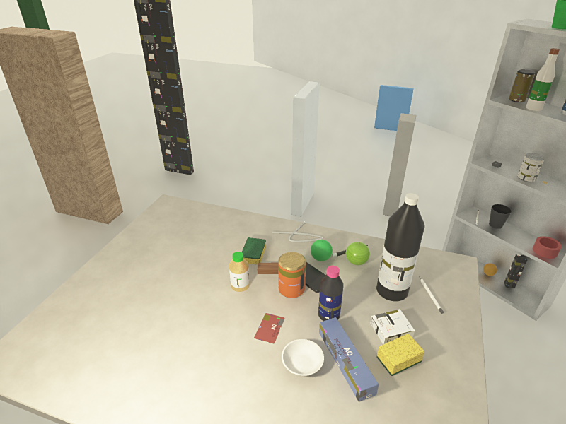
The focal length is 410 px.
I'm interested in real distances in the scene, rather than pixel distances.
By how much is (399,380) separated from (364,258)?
1.218 feet

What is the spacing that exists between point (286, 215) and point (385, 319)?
1.671 m

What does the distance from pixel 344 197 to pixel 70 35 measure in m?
1.866

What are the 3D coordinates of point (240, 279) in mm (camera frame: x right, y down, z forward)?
(-117, 185, 1113)

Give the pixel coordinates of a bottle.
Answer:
[330, 295]

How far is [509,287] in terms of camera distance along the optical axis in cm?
209.1

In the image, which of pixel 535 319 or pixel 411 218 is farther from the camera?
pixel 535 319

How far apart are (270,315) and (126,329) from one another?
367mm

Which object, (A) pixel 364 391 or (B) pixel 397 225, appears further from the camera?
(B) pixel 397 225

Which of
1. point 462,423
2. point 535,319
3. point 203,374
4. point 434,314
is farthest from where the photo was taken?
point 535,319

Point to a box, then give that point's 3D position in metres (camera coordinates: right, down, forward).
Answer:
(391, 326), at (0.268, 0.282, 1.005)

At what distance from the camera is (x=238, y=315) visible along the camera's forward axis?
1069 mm

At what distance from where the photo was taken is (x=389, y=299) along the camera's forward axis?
1.112 metres

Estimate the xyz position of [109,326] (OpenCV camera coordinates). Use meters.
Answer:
(-0.443, 0.293, 1.038)

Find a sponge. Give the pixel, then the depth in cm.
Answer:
[254,250], 124.4 cm

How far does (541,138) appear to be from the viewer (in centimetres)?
178.2

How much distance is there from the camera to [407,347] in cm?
94.0

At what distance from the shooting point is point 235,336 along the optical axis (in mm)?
1015

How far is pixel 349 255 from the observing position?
1.203 meters

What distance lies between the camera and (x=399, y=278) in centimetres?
106.3
